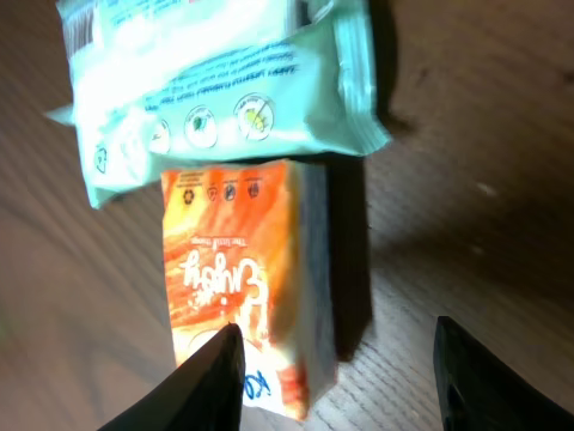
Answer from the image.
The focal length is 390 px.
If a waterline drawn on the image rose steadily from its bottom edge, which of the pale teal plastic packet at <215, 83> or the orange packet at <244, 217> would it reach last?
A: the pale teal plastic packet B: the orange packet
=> A
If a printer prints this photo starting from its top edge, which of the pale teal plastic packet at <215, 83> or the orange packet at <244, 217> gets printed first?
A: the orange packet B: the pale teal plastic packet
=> B
